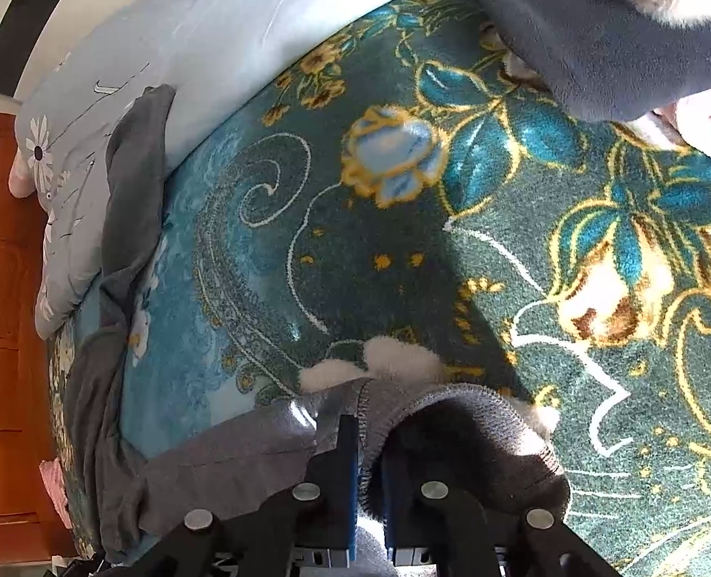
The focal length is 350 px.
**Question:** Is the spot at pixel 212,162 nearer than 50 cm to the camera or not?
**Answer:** Yes.

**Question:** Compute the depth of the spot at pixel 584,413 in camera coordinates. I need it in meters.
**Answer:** 0.114 m.

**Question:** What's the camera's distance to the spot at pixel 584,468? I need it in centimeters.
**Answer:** 10.7 cm.

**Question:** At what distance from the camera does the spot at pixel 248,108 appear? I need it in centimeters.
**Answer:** 30.3 cm.

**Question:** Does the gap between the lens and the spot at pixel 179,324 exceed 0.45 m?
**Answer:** No.

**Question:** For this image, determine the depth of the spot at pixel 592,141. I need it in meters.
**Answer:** 0.133 m.

